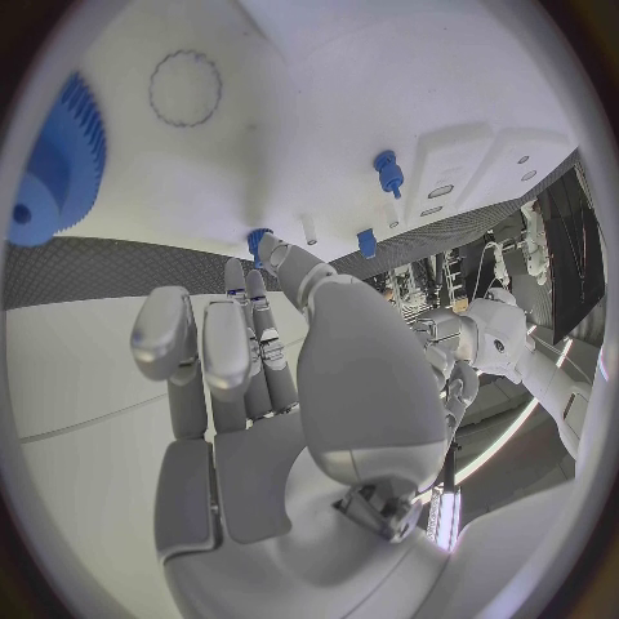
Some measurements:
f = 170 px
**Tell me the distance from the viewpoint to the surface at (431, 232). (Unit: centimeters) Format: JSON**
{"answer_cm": 25.0}

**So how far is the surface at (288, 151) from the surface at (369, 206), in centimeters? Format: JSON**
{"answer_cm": 9.5}

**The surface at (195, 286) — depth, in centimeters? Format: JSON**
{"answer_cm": 22.0}

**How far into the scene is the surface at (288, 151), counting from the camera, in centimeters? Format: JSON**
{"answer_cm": 6.9}

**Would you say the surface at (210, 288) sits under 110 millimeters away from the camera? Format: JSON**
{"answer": false}

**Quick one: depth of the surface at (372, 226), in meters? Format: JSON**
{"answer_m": 0.179}

